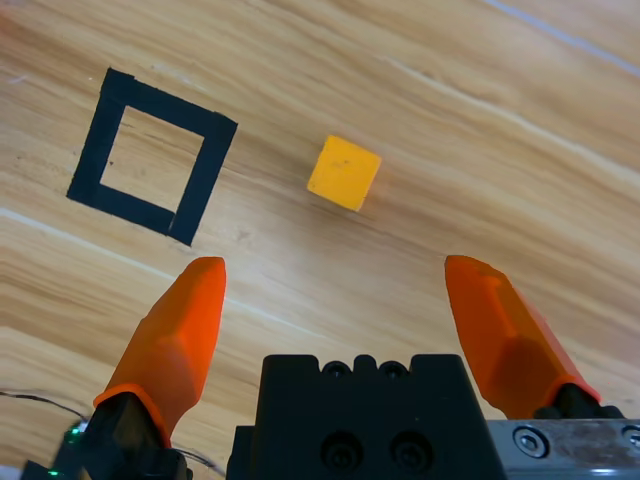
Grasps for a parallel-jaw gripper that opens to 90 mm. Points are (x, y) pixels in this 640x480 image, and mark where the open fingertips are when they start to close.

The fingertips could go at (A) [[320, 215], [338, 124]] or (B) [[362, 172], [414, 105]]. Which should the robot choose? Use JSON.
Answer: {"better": "A", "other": "finger_hits_object"}

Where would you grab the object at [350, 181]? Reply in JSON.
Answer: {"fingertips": [[302, 158], [377, 191]]}

